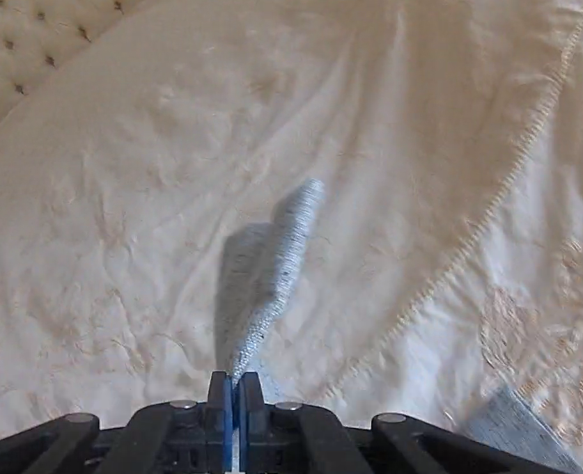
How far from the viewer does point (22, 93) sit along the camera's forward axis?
5.121ft

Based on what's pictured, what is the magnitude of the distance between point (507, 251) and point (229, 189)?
0.382 metres

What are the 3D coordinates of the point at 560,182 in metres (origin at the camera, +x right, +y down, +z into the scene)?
(0.205, -0.044, 0.319)

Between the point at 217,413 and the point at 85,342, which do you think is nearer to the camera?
the point at 217,413

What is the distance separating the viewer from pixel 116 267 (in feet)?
2.064

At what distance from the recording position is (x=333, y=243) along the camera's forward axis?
0.473 metres

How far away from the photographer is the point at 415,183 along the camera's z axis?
0.451 metres

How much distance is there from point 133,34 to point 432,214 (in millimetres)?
1250

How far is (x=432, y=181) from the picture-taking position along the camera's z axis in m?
0.436

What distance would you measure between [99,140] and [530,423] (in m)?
1.035

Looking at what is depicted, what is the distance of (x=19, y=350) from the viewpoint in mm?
626

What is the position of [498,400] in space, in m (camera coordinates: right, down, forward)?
(0.144, 0.107, 0.289)

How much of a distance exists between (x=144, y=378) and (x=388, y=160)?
13.55 inches

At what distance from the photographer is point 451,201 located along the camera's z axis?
402mm

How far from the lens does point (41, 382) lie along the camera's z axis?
1.790 feet

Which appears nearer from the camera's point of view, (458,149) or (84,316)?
(458,149)

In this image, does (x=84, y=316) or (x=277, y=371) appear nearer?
(x=277, y=371)

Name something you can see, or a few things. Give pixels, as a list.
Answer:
- pants [268,268]
